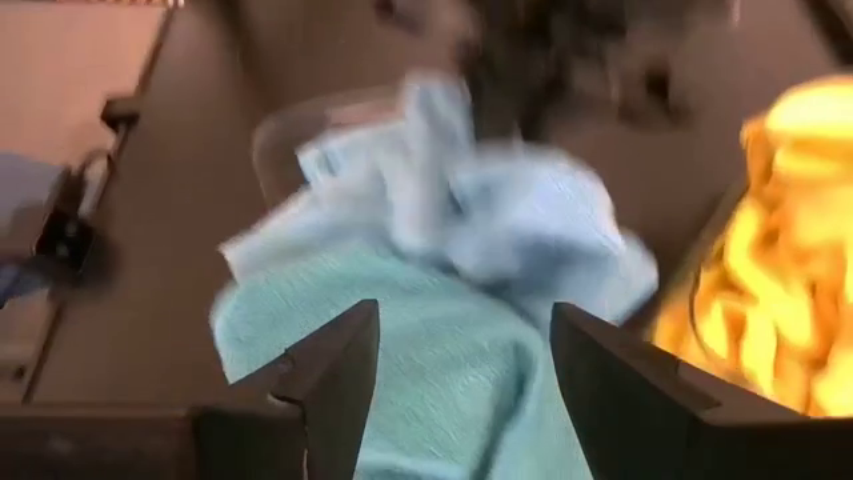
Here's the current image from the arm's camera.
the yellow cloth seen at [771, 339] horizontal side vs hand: right
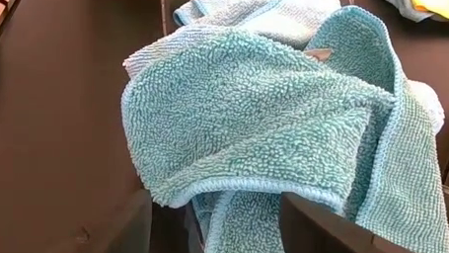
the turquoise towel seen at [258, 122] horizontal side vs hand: right
